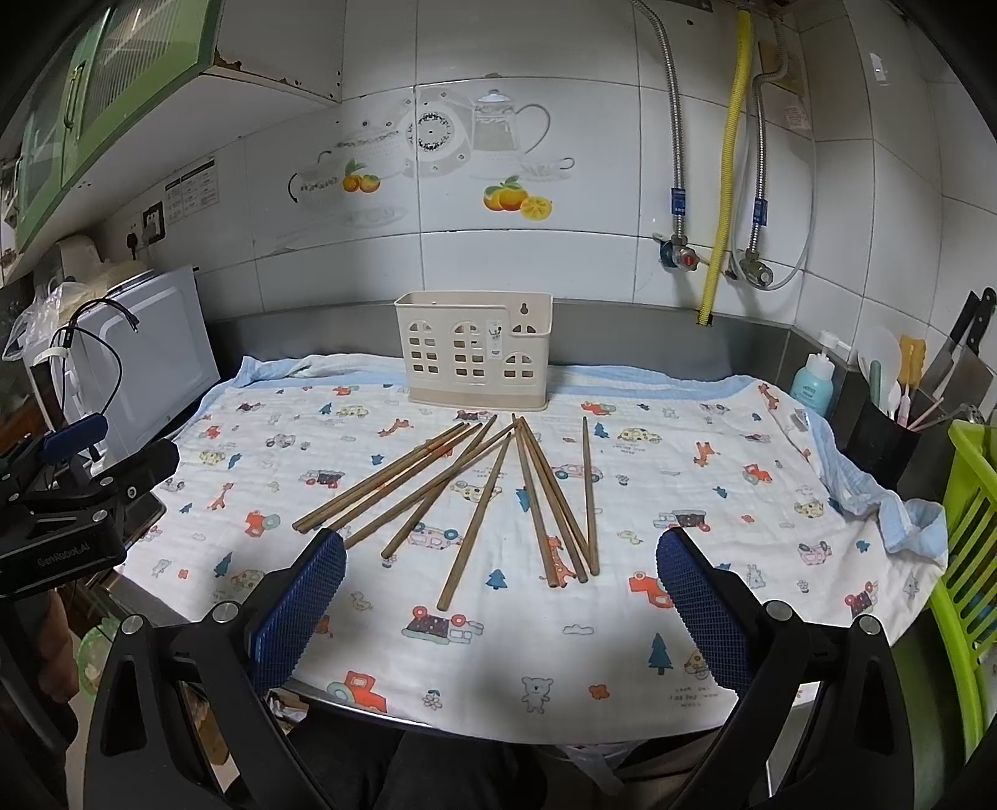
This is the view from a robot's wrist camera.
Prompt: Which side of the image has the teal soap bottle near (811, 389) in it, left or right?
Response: right

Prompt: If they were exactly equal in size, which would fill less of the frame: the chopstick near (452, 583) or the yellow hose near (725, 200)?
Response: the yellow hose

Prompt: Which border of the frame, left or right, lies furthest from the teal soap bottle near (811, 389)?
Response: left

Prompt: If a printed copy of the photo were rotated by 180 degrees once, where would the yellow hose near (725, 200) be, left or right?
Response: left

